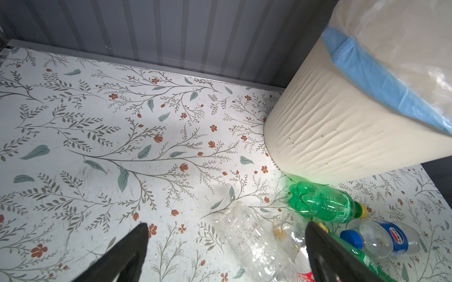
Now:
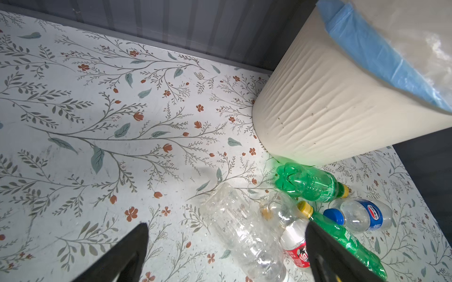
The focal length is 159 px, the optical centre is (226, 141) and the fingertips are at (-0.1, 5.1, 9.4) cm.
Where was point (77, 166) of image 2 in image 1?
[106, 186]
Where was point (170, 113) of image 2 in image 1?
[186, 134]
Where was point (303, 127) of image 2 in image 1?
[314, 147]
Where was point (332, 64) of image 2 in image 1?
[339, 90]
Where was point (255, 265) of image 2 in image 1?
out of view
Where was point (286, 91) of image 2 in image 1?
[296, 113]
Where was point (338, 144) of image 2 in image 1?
[351, 165]
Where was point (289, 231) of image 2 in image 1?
[303, 253]
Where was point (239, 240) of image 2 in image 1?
[254, 258]
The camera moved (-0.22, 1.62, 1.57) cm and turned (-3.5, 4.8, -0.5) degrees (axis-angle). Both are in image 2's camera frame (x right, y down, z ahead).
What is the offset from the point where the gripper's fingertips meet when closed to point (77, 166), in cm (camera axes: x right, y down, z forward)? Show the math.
In image 1: (106, 186)
Lens distortion: small, but non-square pixels can throw off triangulation
Estimated depth: about 22.1 cm
Right of the camera = (x - centre x) * depth / focal length = (77 - 226) * 22.1 / 159 = -20.7 cm
Down from the camera = (y - centre y) * depth / focal length = (166 - 141) * 22.1 / 159 = 3.5 cm
From the fingertips = (right, down, depth) - fingertips = (-20.7, 3.5, 22.1) - (-0.1, 5.1, 9.4) = (-20.6, -1.6, 12.7) cm
Is that point where the fingertips would close? no
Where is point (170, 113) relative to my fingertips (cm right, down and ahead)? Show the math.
In image 1: (186, 134)
Lens distortion: small, but non-square pixels can throw off triangulation
Estimated depth: about 30.7 cm
Right of the camera: about -10.7 cm
Down from the camera: about -5.1 cm
From the fingertips = (right, down, depth) - fingertips = (-10.7, -5.1, 30.7) - (-0.1, 5.1, 9.4) = (-10.6, -10.2, 21.3) cm
Is that point where the fingertips would close? no
